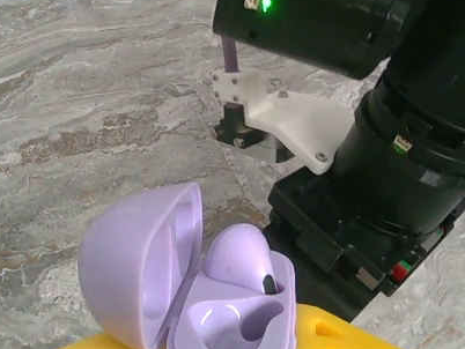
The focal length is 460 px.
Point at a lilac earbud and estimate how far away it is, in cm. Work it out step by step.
Pixel: (240, 260)
Endpoints: (211, 246), (271, 263)
Size in pixels = sqrt((271 - 211)**2 + (263 - 246)**2) = 62 px
Physical size ~ 1.2 cm
Distance = focal length * physical size / size in pixels = 460 * 1.2 / 62 = 8.9 cm
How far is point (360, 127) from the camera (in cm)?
17.5
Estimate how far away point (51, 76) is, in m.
0.417
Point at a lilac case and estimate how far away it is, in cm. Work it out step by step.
Pixel: (149, 291)
Endpoints: (91, 313), (295, 313)
Size in pixels = 295 - 91 = 204 px
Physical size ~ 3.3 cm
Distance = focal length * physical size / size in pixels = 460 * 3.3 / 204 = 7.4 cm
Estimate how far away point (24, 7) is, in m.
0.485
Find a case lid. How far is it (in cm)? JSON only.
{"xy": [141, 247], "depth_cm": 6.9}
